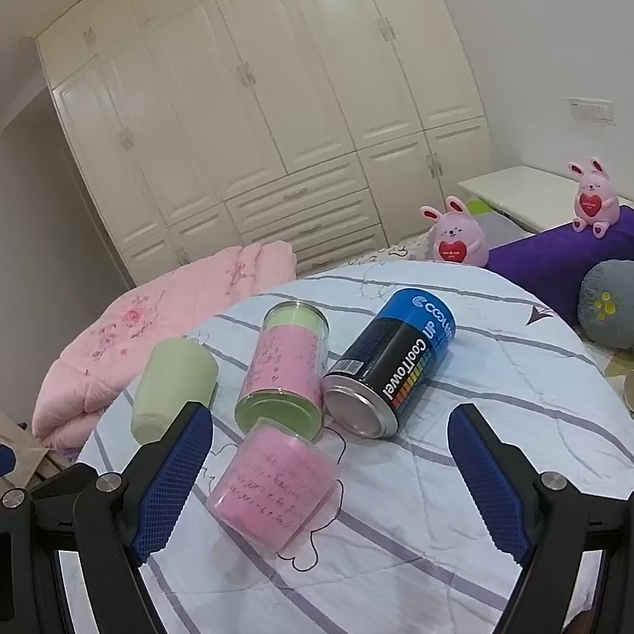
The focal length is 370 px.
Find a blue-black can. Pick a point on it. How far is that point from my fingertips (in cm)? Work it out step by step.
Where the fingertips would meet: pixel (331, 414), depth ≈ 12.9 cm
Blue-black can: pixel (390, 360), depth ≈ 24.4 cm
Ahead = object depth - fingertip depth = 24.4 - 12.9 = 11.5 cm
Right of the fingertips ≈ 4.0 cm
Down from the fingertips ≈ -0.5 cm
Total distance = √(ahead² + right² + down²) = √(11.5² + 4.0² + (-0.5)²) = 12.2 cm
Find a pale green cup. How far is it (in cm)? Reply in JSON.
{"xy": [173, 387], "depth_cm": 31.5}
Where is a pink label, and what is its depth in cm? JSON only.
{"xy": [287, 374], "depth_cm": 26.5}
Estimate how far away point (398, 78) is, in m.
1.67
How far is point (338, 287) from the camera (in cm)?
49.7
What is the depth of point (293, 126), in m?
1.80
